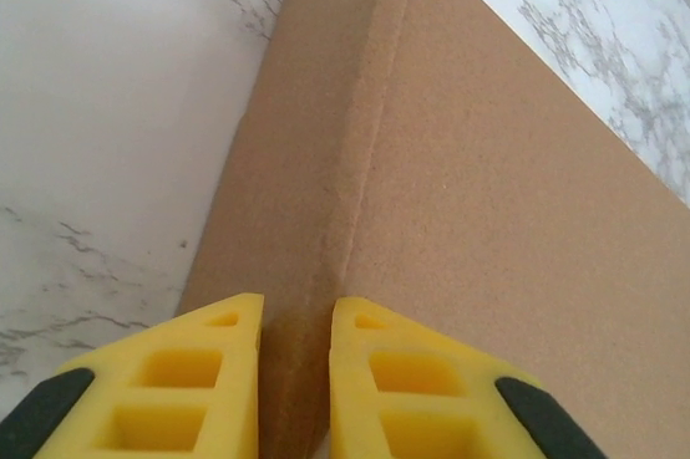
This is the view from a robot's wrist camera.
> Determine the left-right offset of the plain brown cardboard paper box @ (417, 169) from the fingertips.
0.03 metres to the right or so.
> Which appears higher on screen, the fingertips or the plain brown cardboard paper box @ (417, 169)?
The plain brown cardboard paper box @ (417, 169) is higher in the camera image.
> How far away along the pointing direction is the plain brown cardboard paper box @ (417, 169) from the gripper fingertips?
About 0.03 metres along the axis.
